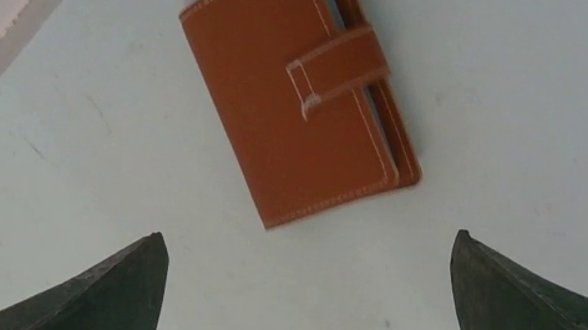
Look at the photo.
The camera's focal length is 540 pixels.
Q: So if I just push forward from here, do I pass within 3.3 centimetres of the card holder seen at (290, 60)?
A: yes
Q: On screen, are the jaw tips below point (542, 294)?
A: no
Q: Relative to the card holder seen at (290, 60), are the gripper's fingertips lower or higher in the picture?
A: lower
